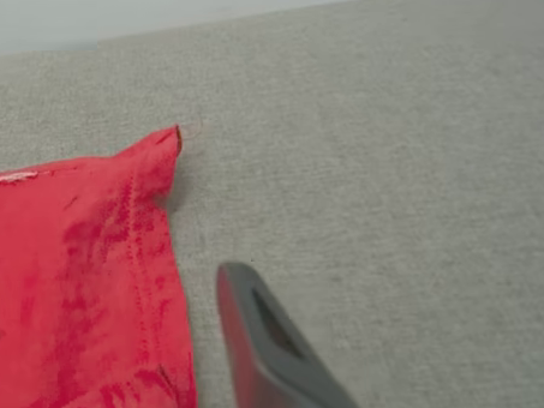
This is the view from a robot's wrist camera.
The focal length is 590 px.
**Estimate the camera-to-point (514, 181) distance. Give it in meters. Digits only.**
0.275

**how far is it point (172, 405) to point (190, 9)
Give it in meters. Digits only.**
0.485

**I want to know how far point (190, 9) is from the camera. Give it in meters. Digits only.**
0.582

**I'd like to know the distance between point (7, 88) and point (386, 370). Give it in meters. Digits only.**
0.280

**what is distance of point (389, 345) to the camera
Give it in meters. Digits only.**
0.208

